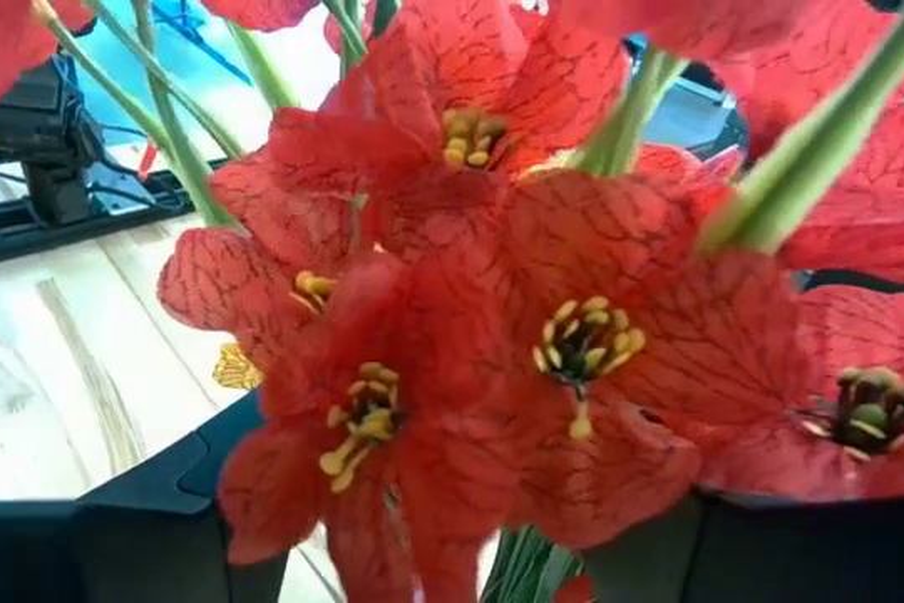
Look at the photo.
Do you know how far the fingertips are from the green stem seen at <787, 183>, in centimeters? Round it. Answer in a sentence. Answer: Measured from the fingertips, the green stem seen at <787, 183> is 7 centimeters away.
